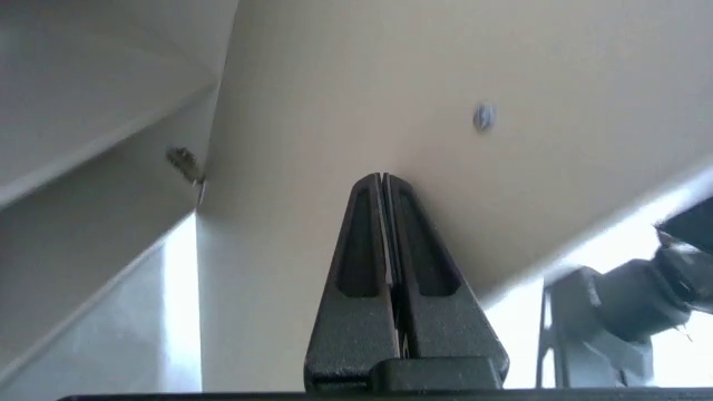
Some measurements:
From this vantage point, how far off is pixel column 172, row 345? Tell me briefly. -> It's 25.3 inches away.
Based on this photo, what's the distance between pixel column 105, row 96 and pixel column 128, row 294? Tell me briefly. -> Somewhere around 17.5 inches.
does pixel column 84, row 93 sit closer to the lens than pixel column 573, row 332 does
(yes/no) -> yes
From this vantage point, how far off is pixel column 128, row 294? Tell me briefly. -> Pixel column 128, row 294 sits about 25.9 inches away.
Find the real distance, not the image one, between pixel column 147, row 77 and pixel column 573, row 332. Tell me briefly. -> Close to 21.5 inches.
